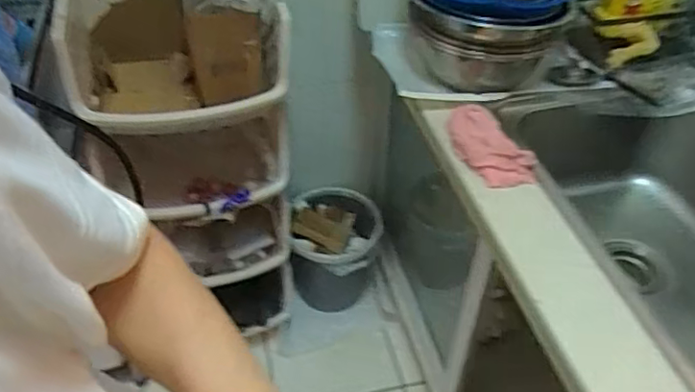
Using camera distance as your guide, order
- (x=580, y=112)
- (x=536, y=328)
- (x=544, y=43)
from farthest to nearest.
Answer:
(x=580, y=112)
(x=544, y=43)
(x=536, y=328)

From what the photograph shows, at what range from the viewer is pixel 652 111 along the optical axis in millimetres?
1021

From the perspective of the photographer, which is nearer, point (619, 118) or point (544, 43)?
point (544, 43)

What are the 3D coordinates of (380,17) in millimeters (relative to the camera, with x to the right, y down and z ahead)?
(63, -340, 1134)

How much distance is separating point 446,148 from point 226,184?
54.8 cm

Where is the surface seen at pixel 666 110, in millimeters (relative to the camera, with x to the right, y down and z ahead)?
(549, -148, 1021)

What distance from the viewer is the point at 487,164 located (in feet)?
2.810

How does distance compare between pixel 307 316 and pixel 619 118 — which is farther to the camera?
pixel 307 316

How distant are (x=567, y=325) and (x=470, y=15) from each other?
0.483 metres

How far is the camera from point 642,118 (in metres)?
1.029

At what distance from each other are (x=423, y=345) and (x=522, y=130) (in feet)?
2.146

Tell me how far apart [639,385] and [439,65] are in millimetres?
589

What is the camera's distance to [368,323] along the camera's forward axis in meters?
1.538

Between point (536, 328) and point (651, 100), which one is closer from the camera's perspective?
point (536, 328)

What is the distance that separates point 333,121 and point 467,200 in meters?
0.783

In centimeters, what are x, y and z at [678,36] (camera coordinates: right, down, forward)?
(58.3, -28.2, 104.8)

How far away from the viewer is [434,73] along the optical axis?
103.6cm

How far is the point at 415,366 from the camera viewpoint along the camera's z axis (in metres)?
1.436

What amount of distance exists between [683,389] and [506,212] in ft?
0.982

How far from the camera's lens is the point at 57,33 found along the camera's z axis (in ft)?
2.924

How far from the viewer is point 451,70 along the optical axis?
3.265 ft

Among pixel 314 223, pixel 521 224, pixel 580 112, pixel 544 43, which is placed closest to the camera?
pixel 521 224

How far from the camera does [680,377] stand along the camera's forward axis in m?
0.649
